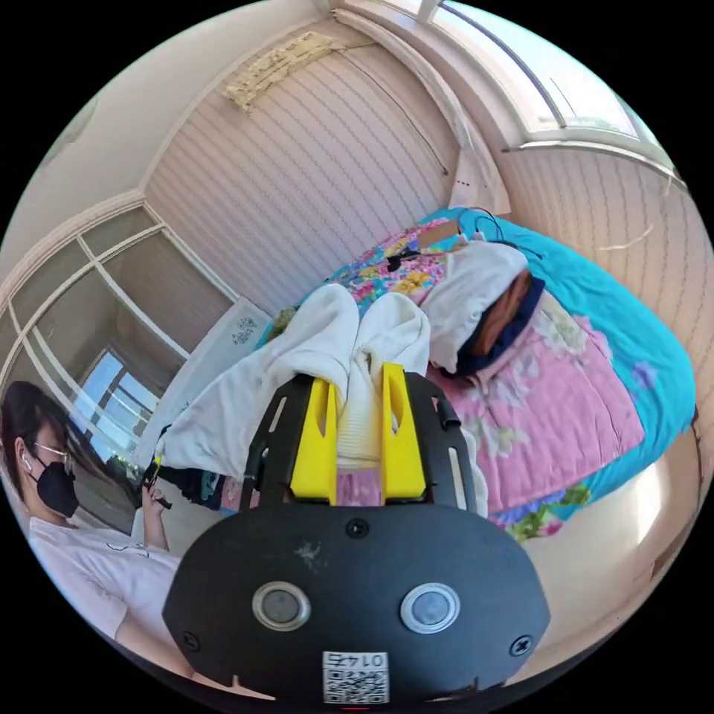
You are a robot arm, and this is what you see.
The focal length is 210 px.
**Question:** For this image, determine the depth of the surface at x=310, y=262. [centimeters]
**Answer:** Somewhere near 172.0 cm.

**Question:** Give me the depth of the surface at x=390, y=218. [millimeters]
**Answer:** The camera is 1433 mm from the surface at x=390, y=218.

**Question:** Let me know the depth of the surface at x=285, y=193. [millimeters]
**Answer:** Approximately 1281 mm.

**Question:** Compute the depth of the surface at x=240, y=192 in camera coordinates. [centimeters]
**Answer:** Depth: 122.1 cm.

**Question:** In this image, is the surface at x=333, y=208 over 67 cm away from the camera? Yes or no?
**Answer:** Yes

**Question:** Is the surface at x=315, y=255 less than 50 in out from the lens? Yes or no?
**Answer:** No

